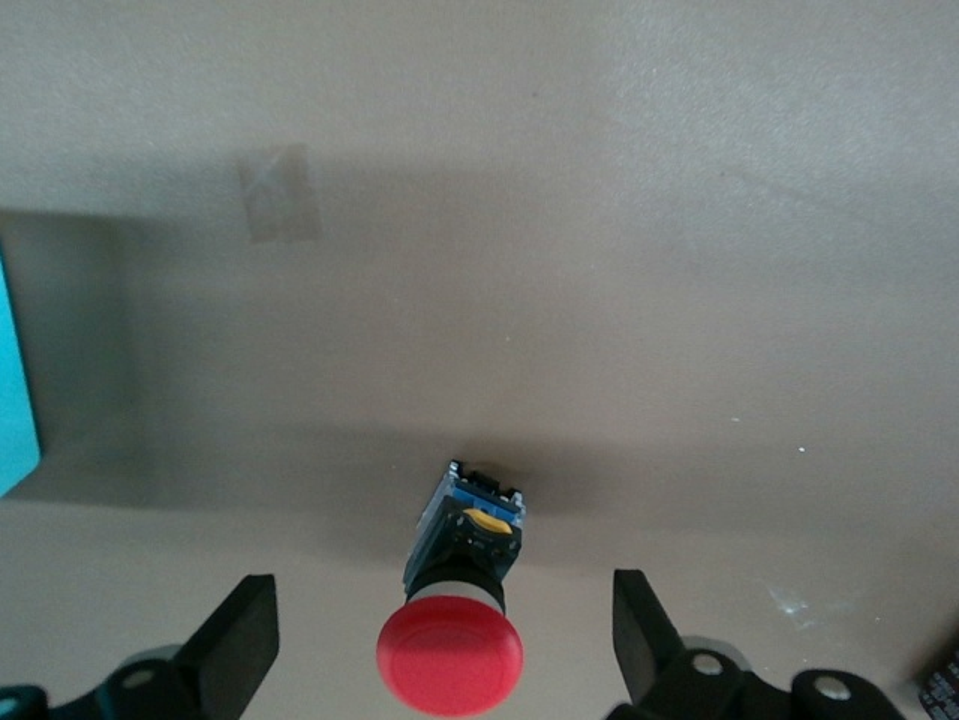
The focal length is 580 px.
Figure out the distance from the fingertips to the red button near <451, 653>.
2.0 cm
